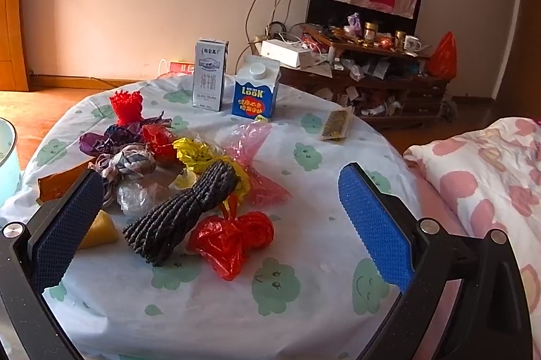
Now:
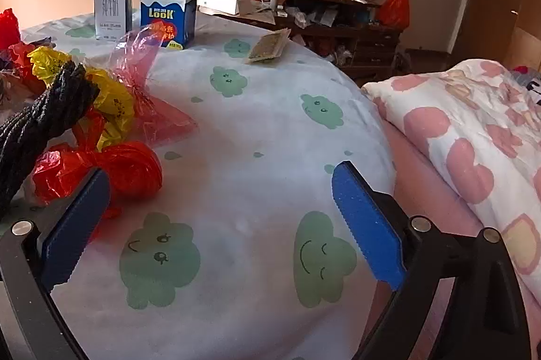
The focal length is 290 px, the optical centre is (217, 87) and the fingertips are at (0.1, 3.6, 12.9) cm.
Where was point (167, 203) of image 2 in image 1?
[276, 251]
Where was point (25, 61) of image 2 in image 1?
[161, 142]
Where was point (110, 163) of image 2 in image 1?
[247, 228]
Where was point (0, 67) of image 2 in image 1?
[131, 141]
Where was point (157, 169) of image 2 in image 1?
[272, 230]
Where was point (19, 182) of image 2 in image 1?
[180, 240]
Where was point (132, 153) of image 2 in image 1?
[260, 220]
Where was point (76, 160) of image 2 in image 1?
[231, 228]
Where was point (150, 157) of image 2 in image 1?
[269, 223]
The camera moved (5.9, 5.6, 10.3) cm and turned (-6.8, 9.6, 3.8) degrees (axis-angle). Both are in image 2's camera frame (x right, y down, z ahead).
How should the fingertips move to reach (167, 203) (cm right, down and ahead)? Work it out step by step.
Match in image 1: (276, 251)
Lens distortion: too large to triangulate
Depth ≈ 18.5 cm
Right of the camera ≈ -3.5 cm
Down from the camera ≈ 7.9 cm
From the fingertips = (right, down, depth) - fingertips = (-3.5, 7.9, 18.5) - (0.1, 3.6, 12.9) = (-3.6, 4.3, 5.6) cm
Would closing now pinch that exact spot? no
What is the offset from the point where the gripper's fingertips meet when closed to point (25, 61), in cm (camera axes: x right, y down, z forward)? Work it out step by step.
Match in image 1: (161, 142)
Lens distortion: too large to triangulate
Depth ≈ 23.2 cm
Right of the camera ≈ -18.3 cm
Down from the camera ≈ -2.4 cm
From the fingertips = (right, down, depth) - fingertips = (-18.3, -2.4, 23.2) - (0.1, 3.6, 12.9) = (-18.4, -6.0, 10.3) cm
Would closing now pinch that exact spot? no
